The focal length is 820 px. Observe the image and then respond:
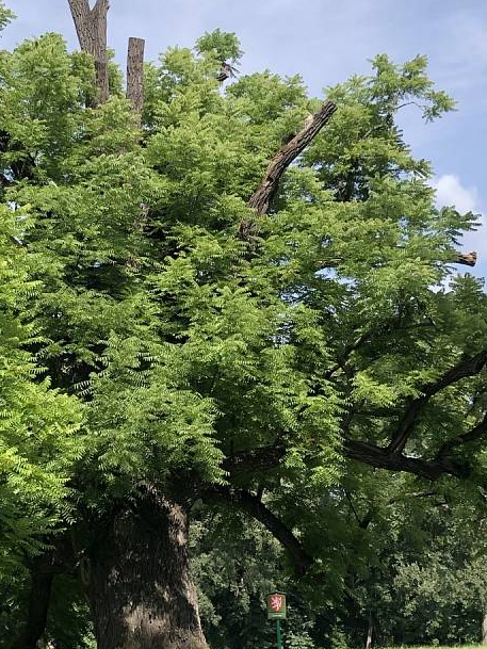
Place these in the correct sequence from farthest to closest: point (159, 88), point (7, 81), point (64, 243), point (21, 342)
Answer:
point (159, 88), point (7, 81), point (64, 243), point (21, 342)

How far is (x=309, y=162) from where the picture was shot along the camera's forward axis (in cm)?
2068

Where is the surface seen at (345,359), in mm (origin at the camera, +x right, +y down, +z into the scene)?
(2049, 705, 16518)

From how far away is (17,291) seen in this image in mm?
12712

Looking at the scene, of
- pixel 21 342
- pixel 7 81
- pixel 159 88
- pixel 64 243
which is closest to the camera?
pixel 21 342

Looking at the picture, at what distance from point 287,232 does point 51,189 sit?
5049mm

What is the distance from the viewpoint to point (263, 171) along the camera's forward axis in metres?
18.7

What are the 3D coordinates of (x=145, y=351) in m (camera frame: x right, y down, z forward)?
(-1.73, 0.47, 14.50)

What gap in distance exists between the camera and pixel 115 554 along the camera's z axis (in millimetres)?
15659

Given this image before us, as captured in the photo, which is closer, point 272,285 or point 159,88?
point 272,285

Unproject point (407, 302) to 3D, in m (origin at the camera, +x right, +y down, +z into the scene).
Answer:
(3.06, -0.42, 15.39)

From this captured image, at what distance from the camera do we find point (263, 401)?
14.4 meters

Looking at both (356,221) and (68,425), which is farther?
(356,221)

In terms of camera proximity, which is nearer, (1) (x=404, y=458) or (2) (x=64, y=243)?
(2) (x=64, y=243)

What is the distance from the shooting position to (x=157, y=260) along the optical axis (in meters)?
17.5

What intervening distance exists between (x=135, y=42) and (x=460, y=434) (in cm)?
1184

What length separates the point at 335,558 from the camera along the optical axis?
2036 centimetres

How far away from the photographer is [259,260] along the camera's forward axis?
54.1 ft

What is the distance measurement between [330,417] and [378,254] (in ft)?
11.3

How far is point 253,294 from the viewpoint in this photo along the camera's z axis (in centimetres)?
1666

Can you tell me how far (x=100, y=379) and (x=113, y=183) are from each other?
4432mm

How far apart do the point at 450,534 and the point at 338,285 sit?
34996 mm

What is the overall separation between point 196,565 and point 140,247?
116 feet
